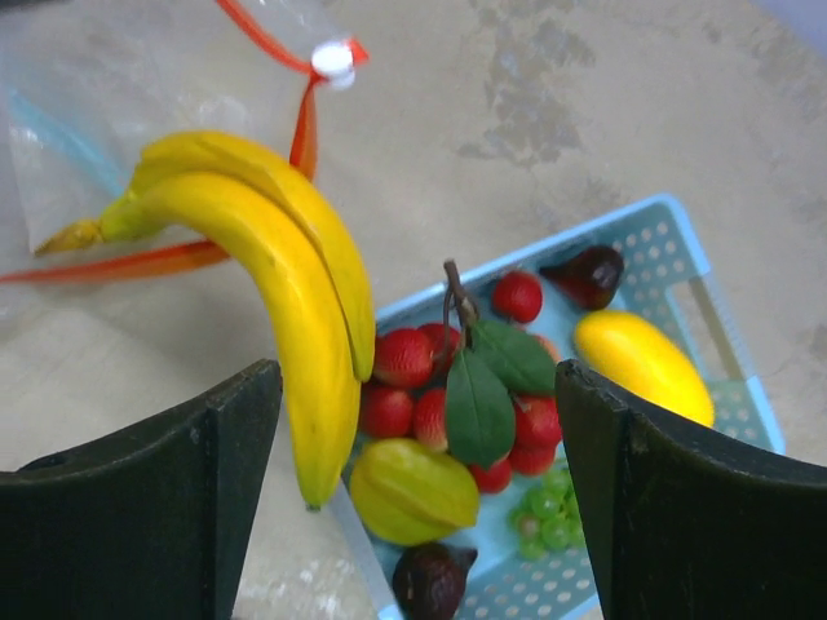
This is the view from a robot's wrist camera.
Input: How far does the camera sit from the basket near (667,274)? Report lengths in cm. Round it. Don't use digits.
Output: Thirty-seven centimetres.
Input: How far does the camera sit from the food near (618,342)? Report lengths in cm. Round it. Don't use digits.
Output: Thirty-seven centimetres.
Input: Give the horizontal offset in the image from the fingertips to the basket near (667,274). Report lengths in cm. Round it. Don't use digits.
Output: Eighteen centimetres right.
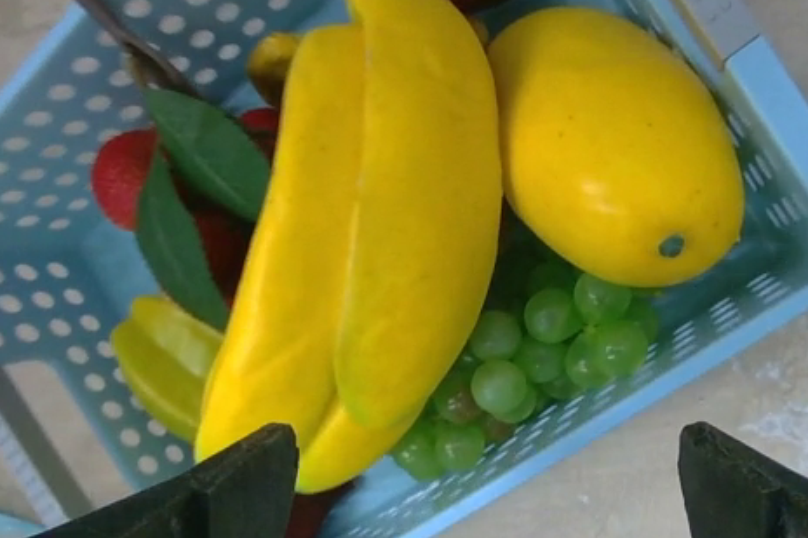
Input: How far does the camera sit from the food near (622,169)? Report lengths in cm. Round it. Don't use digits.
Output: Eighteen centimetres.
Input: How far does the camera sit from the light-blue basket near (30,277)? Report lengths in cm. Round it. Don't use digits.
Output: Thirty centimetres.
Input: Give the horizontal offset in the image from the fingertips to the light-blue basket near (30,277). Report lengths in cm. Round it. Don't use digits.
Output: Twenty-one centimetres left.
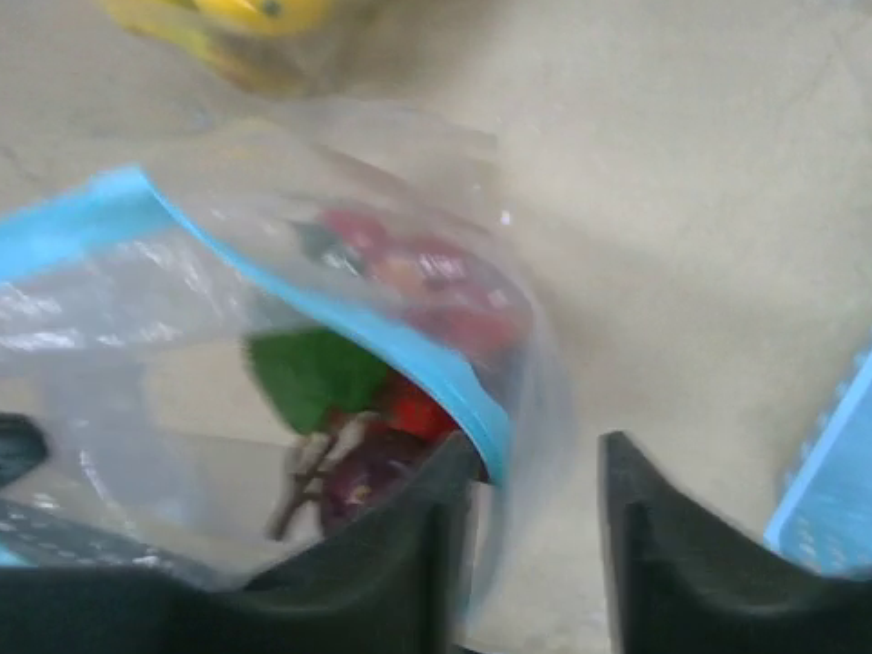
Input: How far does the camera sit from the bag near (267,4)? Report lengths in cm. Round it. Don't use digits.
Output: Twenty-nine centimetres.
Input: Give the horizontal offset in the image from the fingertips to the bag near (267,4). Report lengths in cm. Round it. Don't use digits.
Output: Eleven centimetres left.
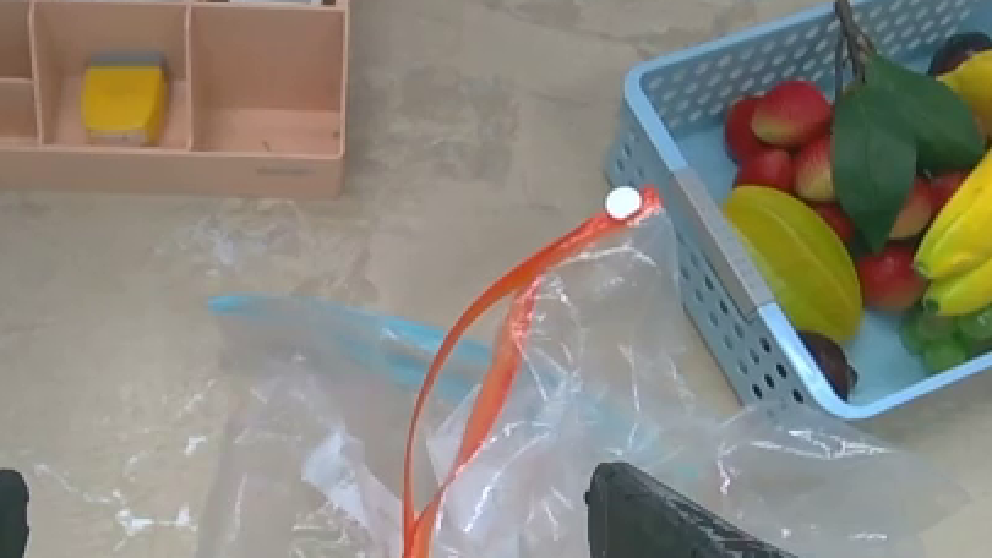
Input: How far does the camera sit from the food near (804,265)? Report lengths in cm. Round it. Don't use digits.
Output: Forty-nine centimetres.
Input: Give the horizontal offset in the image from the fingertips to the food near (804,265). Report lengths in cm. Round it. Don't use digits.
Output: Twenty-four centimetres right.
